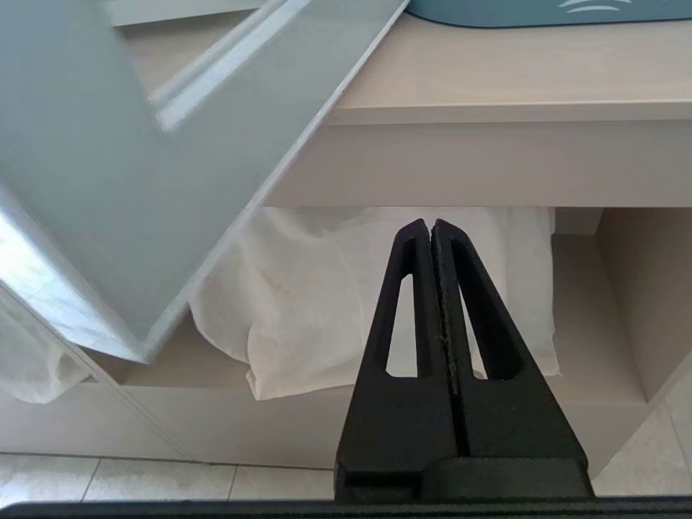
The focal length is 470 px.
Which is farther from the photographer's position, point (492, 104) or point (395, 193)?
point (395, 193)

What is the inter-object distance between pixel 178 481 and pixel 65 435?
24.9 cm

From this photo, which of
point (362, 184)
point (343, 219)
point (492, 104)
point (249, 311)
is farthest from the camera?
point (249, 311)

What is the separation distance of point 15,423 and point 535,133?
1094 mm

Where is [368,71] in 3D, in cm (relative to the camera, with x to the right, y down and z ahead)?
(1.8, -14.7, 36.6)

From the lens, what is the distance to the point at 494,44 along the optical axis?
14.83 inches

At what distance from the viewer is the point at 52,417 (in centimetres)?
92.9

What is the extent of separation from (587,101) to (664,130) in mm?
65

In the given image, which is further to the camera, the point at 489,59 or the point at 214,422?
the point at 214,422

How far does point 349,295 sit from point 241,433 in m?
0.425

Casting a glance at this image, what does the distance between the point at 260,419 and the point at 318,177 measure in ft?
1.877

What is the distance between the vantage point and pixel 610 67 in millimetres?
334

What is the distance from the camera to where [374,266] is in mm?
606

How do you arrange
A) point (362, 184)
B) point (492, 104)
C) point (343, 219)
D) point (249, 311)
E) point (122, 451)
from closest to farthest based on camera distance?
point (492, 104)
point (362, 184)
point (343, 219)
point (249, 311)
point (122, 451)

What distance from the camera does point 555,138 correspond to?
0.335 meters

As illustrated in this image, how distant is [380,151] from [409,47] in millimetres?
96

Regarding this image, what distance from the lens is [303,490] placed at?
1016mm

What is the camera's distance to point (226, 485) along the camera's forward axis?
3.471 feet

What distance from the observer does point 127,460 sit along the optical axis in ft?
3.694

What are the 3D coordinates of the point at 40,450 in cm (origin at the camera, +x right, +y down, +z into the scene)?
(-67.7, 42.7, 111.3)

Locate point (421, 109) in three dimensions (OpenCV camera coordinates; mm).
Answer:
(54, -107, 331)

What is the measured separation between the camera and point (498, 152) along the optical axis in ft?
1.153

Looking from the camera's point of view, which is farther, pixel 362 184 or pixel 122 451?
pixel 122 451
